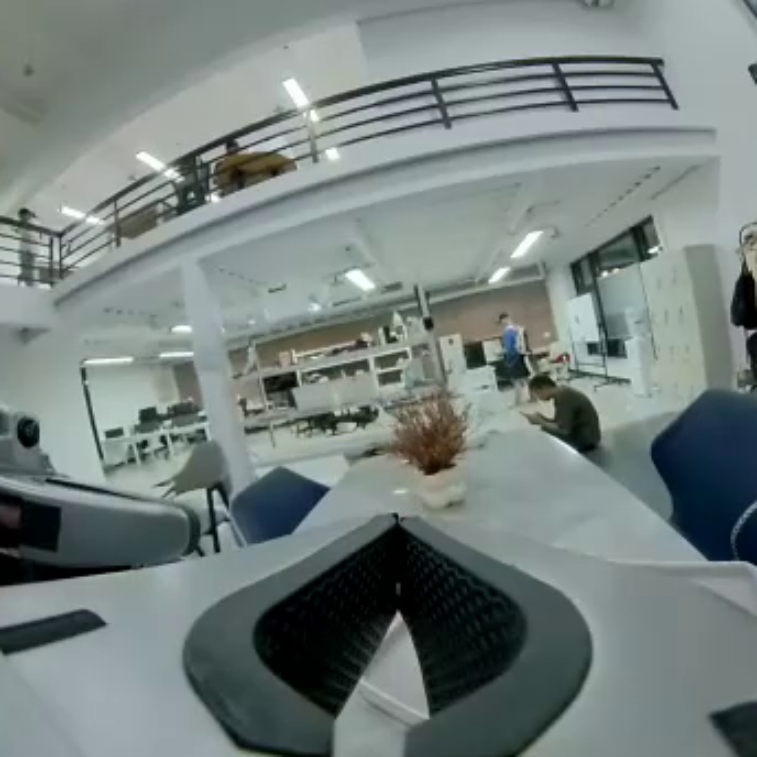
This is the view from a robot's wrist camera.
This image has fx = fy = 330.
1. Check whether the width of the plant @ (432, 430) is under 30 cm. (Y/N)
Y
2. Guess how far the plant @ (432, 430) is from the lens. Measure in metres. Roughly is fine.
Around 0.64 m.
